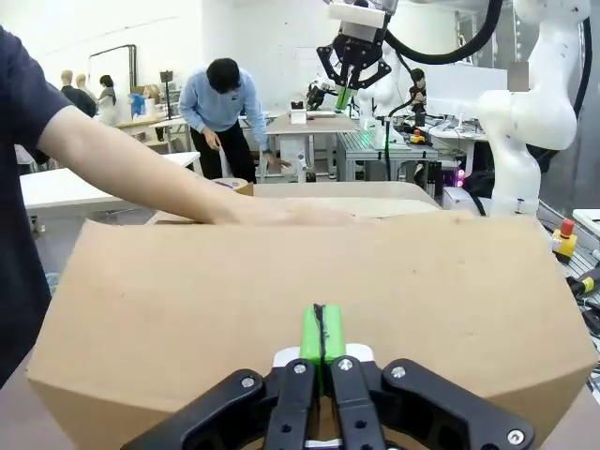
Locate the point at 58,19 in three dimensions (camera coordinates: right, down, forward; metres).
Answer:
(-4.527, -3.969, 4.302)

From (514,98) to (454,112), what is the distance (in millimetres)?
1762

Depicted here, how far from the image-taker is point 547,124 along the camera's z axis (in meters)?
0.498

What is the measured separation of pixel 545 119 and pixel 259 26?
5111 mm

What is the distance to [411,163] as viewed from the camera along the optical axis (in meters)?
2.534

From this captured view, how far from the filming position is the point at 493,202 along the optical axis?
675 mm

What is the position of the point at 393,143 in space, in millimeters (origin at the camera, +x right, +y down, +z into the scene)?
(661, -600, 2262)

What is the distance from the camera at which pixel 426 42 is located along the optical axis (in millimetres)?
4575

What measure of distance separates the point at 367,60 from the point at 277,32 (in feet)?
16.399

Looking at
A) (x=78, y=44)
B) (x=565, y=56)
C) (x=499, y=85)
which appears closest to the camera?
(x=565, y=56)

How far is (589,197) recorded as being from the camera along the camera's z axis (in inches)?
102.87

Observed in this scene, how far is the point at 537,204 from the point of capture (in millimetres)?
619

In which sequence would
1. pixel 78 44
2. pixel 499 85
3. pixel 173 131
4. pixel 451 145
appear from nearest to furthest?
pixel 499 85 → pixel 451 145 → pixel 173 131 → pixel 78 44

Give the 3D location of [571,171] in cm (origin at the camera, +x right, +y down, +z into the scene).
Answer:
(303.3, -65.2, 286.1)

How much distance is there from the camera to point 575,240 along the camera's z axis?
684 millimetres

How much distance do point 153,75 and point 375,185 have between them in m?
5.764

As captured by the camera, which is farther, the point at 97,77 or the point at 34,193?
the point at 97,77

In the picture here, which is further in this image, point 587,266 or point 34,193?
point 34,193

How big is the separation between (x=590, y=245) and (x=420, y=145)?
1.681 metres

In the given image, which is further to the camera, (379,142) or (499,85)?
(379,142)

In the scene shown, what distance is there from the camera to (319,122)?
7.882ft

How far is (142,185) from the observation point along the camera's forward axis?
1.236ft

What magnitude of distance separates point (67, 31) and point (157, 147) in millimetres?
3783
